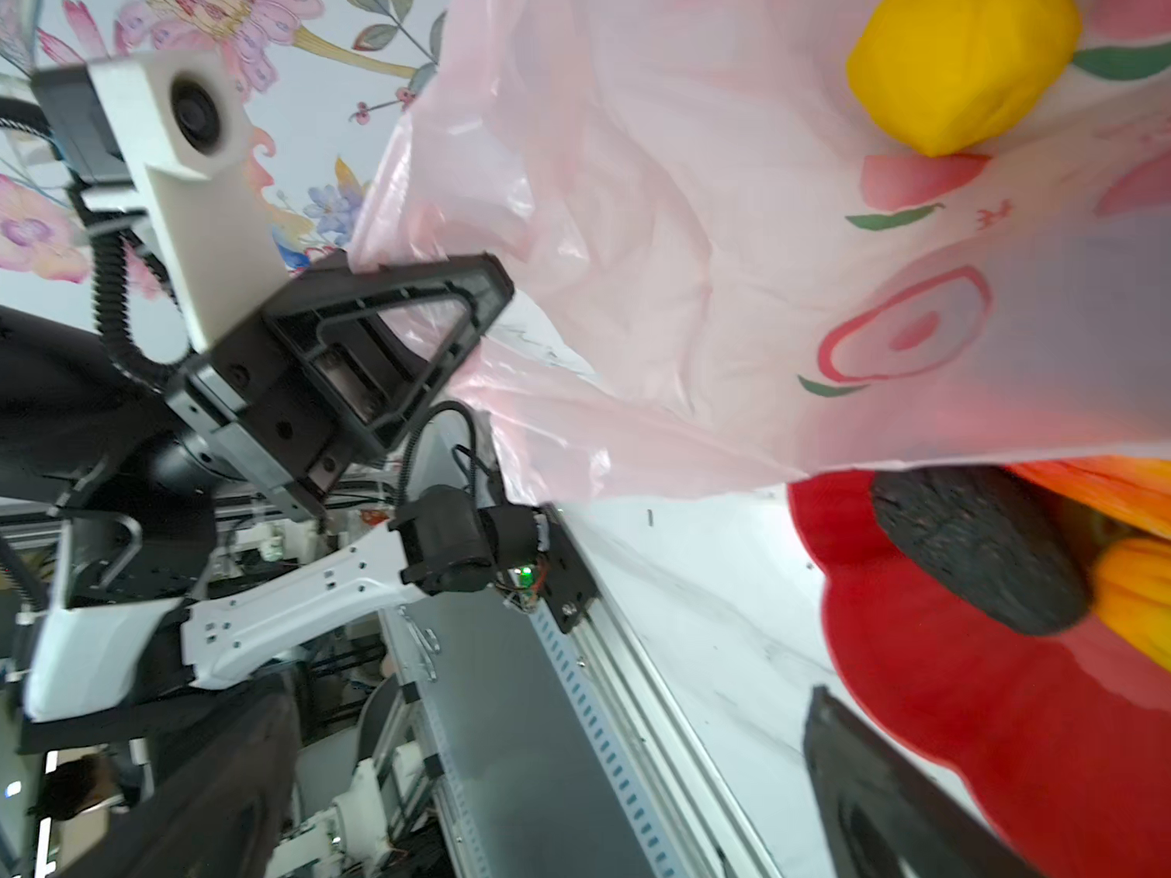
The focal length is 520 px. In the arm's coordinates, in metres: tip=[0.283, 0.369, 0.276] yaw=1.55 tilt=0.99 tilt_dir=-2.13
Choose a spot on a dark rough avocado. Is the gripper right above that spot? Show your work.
Dark rough avocado: pixel (964, 519)
Spot straight below the gripper: (944, 560)
Gap right in the picture ~ 0.008 m
Gap up in the picture ~ 0.017 m
Picture right, in the arm's axes = (cos(yaw), sin(yaw)) = (cos(1.55), sin(1.55)) = (0.021, 1.000)
Picture up, in the arm's axes = (-sin(yaw), cos(yaw)) = (-1.000, 0.021)
Move = gap right * picture right + gap up * picture up = 0.008 * (0.021, 1.000) + 0.017 * (-1.000, 0.021) = (-0.017, 0.008) m
Target = tip + move = (0.283, 0.369) + (-0.017, 0.008) = (0.266, 0.377) m
Length of the move = sqrt((-0.017)**2 + 0.008**2) = 0.019 m
Lined up (within 0.02 m)? 0.019 < 0.02, so yes
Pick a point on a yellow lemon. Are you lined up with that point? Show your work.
Yellow lemon: pixel (960, 57)
Spot straight below the gripper: (944, 560)
Gap right in the picture ~ 0.008 m
Gap up in the picture ~ 0.186 m
Picture right, in the arm's axes = (cos(yaw), sin(yaw)) = (cos(1.55), sin(1.55)) = (0.021, 1.000)
Picture up, in the arm's axes = (-sin(yaw), cos(yaw)) = (-1.000, 0.021)
Move = gap right * picture right + gap up * picture up = 0.008 * (0.021, 1.000) + 0.186 * (-1.000, 0.021) = (-0.186, 0.012) m
Target = tip + move = (0.283, 0.369) + (-0.186, 0.012) = (0.097, 0.381) m
Length of the move = sqrt((-0.186)**2 + 0.012**2) = 0.186 m
Lined up (within 0.02 m)? 0.186 >= 0.02, so no
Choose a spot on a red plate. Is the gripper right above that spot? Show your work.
Red plate: pixel (1151, 800)
Spot straight below the gripper: (944, 560)
Gap right in the picture ~ 0.058 m
Gap up in the picture ~ -0.077 m
Picture right, in the arm's axes = (cos(yaw), sin(yaw)) = (cos(1.55), sin(1.55)) = (0.021, 1.000)
Picture up, in the arm's axes = (-sin(yaw), cos(yaw)) = (-1.000, 0.021)
Move = gap right * picture right + gap up * picture up = 0.058 * (0.021, 1.000) + (-0.077) * (-1.000, 0.021) = (0.078, 0.056) m
Target = tip + move = (0.283, 0.369) + (0.078, 0.056) = (0.361, 0.425) m
Length of the move = sqrt(0.078**2 + 0.056**2) = 0.096 m
Lined up (within 0.02 m)? 0.096 >= 0.02, so no
